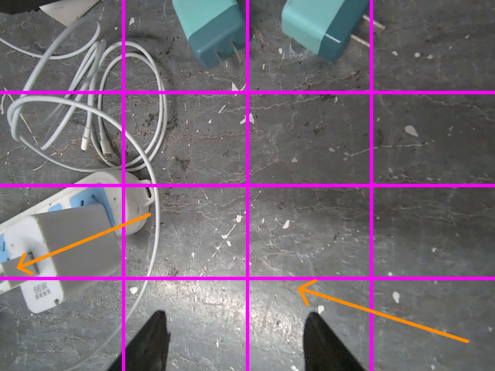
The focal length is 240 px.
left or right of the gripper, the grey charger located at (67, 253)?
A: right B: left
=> B
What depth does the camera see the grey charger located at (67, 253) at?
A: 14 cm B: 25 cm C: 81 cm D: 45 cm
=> A
